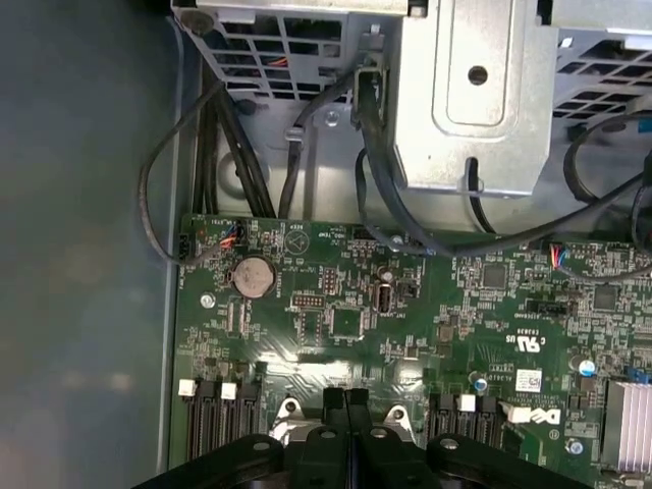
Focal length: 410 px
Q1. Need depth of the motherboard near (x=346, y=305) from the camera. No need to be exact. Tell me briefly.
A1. It's 21 cm away.

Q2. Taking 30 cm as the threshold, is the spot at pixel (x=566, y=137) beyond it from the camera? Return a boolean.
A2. false

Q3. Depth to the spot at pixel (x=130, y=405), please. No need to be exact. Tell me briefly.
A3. Estimated at 17 cm.

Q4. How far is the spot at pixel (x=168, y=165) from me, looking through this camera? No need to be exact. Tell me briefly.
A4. The camera is 19 cm from the spot at pixel (x=168, y=165).

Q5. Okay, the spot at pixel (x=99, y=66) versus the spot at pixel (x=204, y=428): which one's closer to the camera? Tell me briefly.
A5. Looks like the spot at pixel (x=99, y=66).

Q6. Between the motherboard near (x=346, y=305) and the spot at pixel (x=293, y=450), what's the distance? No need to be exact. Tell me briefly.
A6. About 10 cm apart.

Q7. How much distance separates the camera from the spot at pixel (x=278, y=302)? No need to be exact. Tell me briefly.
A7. Around 21 cm.

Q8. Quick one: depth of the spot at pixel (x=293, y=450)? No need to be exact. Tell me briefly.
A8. Depth: 11 cm.

